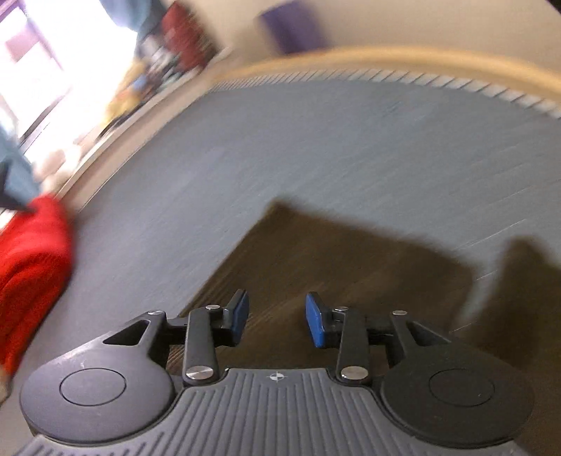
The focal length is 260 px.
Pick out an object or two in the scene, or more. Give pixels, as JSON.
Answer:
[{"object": "pants", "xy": [333, 259]}]

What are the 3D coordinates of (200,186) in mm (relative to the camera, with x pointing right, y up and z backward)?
(-159, 97, -489)

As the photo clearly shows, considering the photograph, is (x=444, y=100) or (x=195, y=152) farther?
(x=195, y=152)

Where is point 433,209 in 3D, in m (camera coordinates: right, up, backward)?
(0.156, 0.027, -0.237)

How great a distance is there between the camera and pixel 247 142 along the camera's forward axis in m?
0.521

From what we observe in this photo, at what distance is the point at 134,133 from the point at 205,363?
4.246 ft

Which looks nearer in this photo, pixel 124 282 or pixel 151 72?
pixel 124 282

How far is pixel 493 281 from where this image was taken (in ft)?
0.541

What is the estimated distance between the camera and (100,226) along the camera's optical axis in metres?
0.663

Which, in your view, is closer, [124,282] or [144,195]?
[124,282]

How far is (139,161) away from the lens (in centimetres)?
88.2

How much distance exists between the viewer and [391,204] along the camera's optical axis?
267 millimetres

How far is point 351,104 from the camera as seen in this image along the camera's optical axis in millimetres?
445

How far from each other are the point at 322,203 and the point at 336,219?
0.042m

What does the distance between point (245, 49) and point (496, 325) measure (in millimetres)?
1469

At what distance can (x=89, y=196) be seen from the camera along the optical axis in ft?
3.218

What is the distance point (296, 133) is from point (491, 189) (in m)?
0.344

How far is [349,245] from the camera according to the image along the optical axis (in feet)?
0.798
